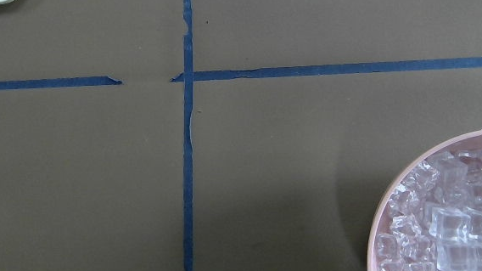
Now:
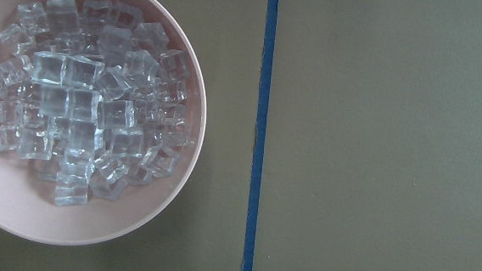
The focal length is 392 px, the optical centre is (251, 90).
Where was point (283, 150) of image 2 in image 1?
out of view
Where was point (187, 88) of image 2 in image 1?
out of view
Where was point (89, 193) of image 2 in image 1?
out of view
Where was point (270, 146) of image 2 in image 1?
out of view
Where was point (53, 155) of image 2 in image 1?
out of view
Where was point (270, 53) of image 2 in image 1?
out of view
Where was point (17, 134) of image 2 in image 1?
out of view
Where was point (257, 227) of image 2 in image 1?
out of view
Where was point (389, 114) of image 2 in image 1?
out of view
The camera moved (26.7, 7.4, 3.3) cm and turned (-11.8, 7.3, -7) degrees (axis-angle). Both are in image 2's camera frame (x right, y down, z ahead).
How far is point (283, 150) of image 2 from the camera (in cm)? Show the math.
Same point in image 1: out of view, so can't triangulate
Depth by eye ≈ 38.0 cm
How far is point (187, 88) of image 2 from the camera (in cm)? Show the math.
Same point in image 1: out of view, so can't triangulate
Depth by eye ≈ 32.6 cm
